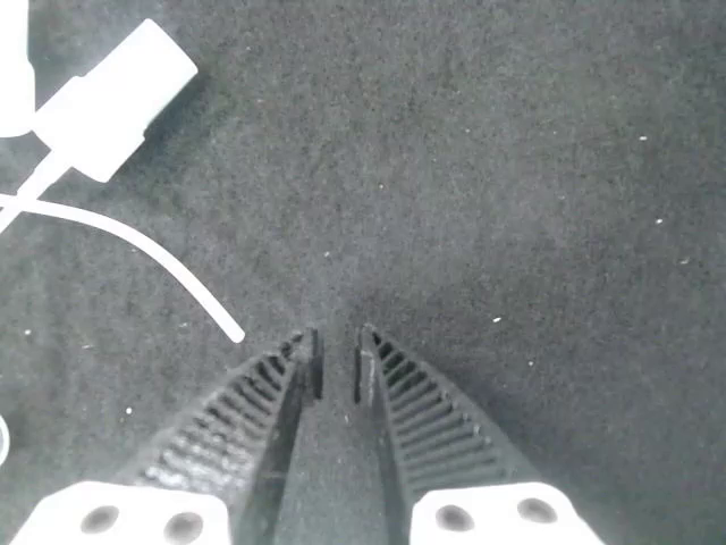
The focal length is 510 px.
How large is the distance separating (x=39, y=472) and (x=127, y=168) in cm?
9.2

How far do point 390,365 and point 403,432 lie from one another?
0.075 feet

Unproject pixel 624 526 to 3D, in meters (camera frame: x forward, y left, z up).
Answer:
(0.138, -0.068, -0.068)

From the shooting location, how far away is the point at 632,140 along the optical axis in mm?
143

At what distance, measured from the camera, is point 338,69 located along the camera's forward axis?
0.493 feet

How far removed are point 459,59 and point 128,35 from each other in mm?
100

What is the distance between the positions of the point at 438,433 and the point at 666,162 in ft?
0.338

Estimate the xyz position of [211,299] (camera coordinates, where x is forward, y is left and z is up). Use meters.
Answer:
(0.148, 0.047, -0.007)

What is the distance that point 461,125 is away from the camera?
14.6cm

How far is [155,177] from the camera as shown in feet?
0.500

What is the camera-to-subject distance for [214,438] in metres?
0.096

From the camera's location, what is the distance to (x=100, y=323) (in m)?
0.150

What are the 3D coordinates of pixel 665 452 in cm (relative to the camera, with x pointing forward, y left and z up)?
(13.8, -7.9, -4.8)

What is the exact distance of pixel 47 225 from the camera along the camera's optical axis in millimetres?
154

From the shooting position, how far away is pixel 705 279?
0.457ft

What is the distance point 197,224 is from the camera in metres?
0.150

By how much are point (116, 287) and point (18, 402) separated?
43 millimetres

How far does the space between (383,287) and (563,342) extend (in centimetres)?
5.2
